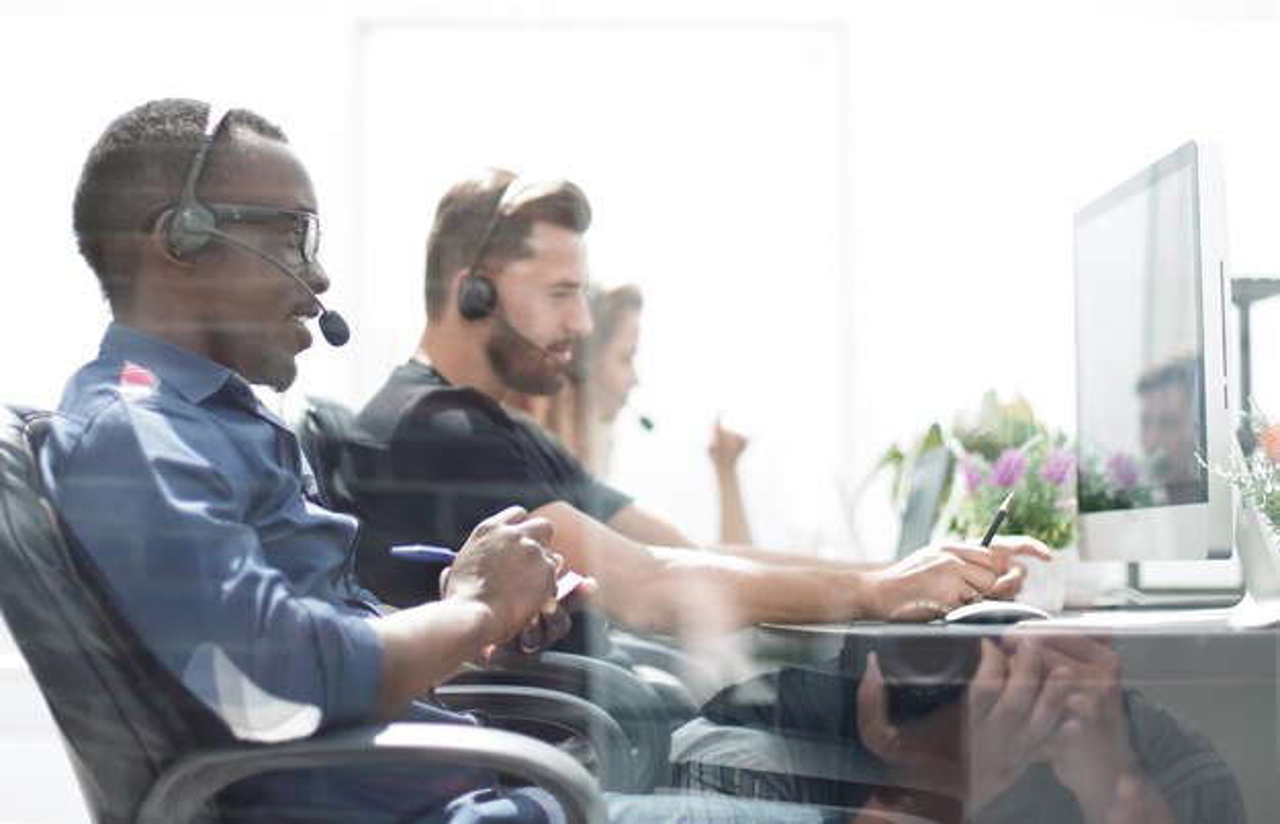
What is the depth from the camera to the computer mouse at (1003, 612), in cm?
170.2
